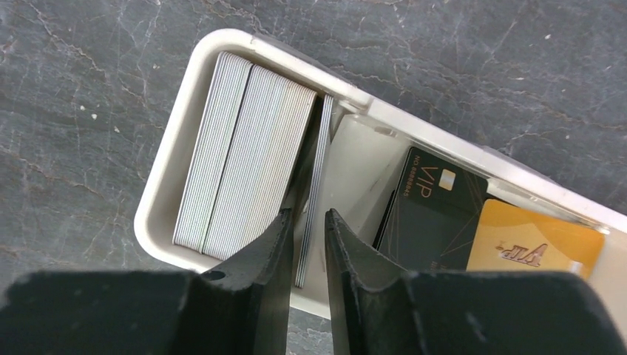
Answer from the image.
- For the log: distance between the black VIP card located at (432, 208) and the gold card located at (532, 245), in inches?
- About 2.9 in apart.
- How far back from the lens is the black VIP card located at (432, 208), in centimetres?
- The black VIP card located at (432, 208) sits about 18.3 cm away.
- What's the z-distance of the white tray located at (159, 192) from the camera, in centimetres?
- Roughly 13.0 cm.
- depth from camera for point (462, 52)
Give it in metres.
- Around 0.185 m.
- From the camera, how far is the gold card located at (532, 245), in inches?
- I'd say 7.7 in.
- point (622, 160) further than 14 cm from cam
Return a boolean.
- true
